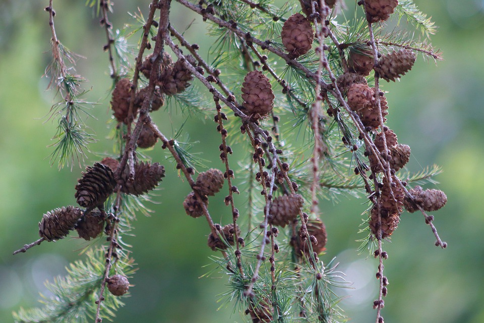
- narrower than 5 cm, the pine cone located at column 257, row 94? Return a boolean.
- True
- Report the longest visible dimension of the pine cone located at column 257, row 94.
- 3.2 cm
